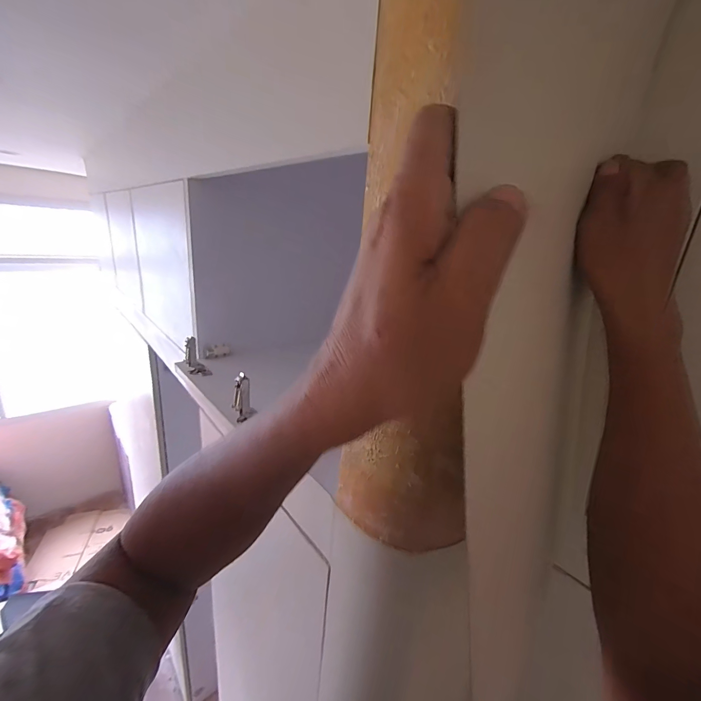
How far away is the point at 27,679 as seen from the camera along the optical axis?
183 millimetres

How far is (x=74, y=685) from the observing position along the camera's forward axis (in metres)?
0.192

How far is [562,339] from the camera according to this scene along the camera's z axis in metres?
0.316

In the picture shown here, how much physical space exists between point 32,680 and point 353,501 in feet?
0.862

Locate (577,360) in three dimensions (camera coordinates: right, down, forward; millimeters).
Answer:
(213, 9, 321)

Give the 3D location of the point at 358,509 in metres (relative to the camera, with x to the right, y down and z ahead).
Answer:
(0.009, 0.175, 0.377)

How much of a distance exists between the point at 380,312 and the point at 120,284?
1.676 m

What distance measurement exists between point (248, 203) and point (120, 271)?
103.5cm

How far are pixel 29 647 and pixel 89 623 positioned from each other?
1.08 inches

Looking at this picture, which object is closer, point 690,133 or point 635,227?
point 635,227

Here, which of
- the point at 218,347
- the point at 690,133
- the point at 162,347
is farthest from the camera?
the point at 162,347

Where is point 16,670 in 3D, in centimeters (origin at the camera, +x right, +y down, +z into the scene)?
(-18.1, 17.3, 18.5)

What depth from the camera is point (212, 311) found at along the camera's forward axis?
74.5cm

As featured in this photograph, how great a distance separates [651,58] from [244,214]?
2.145 feet

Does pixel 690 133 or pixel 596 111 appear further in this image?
pixel 690 133

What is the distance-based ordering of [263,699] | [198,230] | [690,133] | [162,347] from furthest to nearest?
[263,699], [162,347], [198,230], [690,133]

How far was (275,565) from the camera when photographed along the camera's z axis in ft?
4.069

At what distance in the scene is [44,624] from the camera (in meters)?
0.207

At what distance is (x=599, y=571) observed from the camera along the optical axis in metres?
0.279

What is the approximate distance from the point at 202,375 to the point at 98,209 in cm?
180.8

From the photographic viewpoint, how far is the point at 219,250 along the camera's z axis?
0.722 metres

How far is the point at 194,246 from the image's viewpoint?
2.211 ft

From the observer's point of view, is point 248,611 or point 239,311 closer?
point 239,311
